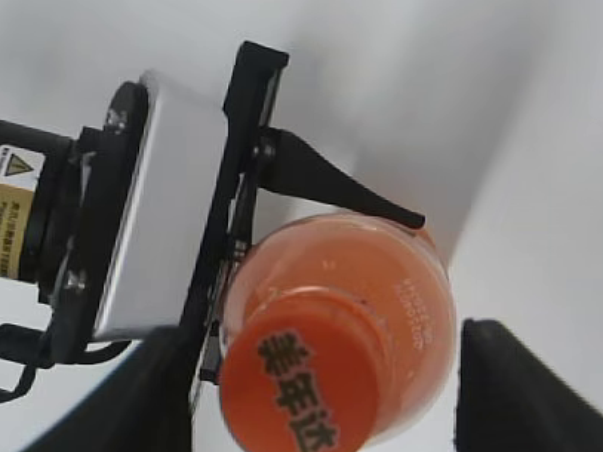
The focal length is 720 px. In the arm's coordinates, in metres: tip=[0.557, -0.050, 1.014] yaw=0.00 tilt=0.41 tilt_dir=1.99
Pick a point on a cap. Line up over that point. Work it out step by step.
Cap: at (302, 403)
Going straight down, the gripper lands at: (328, 375)
Error right in the picture ≈ -0.004 m
Error up in the picture ≈ -0.005 m
Picture right, in the arm's axes = (cos(yaw), sin(yaw)) = (cos(0.00), sin(0.00)) = (1.000, 0.000)
Picture up, in the arm's axes = (-sin(yaw), cos(yaw)) = (0.000, 1.000)
Move = error right × picture right + error up × picture up = -0.004 × (1.000, 0.000) + (-0.005) × (0.000, 1.000) = (-0.004, -0.005) m
Target = tip + move = (0.557, -0.050) + (-0.004, -0.005) = (0.553, -0.055) m
Distance to move = √((-0.004)² + (-0.005)²) = 0.006 m
Lined up before the move (within 0.02 m)? 0.006 < 0.02, so yes
